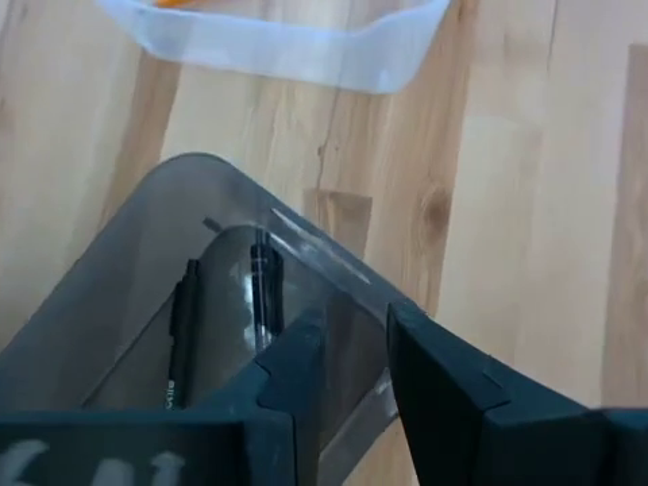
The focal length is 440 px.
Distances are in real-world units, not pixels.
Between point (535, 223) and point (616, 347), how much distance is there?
76 mm

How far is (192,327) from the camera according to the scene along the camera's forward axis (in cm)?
24.1

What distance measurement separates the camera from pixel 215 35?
241 mm

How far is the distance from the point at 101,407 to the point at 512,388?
9.59 inches

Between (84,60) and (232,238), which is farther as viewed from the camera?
(84,60)

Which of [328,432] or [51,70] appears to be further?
[51,70]

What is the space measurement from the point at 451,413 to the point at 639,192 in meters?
0.240

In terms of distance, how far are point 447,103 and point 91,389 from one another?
10.38 inches

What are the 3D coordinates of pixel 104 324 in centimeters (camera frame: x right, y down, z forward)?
(-12.7, 4.7, 24.7)

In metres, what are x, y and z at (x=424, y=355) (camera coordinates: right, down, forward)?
(0.018, 0.020, 0.077)

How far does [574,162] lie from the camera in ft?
0.815

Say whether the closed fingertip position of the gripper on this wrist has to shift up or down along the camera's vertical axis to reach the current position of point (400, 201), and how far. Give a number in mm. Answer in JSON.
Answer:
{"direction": "up", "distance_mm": 44}

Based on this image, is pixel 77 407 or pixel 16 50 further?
pixel 16 50

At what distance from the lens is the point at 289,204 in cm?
25.5

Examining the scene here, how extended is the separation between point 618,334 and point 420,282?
0.347ft

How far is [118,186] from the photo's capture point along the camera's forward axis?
263mm

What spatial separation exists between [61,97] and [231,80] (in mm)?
112

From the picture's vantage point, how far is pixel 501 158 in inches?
9.90

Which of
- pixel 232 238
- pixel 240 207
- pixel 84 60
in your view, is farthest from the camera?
pixel 84 60

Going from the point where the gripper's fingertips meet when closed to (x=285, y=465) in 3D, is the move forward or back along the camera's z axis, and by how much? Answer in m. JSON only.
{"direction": "back", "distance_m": 0.059}

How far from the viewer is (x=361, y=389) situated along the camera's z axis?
0.766ft

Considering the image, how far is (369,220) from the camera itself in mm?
250

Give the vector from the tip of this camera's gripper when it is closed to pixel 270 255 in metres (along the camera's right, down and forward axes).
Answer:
(-0.037, -0.013, 0.133)

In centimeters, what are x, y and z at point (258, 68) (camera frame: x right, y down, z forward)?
(-4.0, -10.6, 26.6)

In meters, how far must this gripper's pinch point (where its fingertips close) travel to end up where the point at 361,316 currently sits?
0.133

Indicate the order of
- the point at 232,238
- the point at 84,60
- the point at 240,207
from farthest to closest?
the point at 84,60
the point at 232,238
the point at 240,207

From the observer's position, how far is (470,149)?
25.4 cm
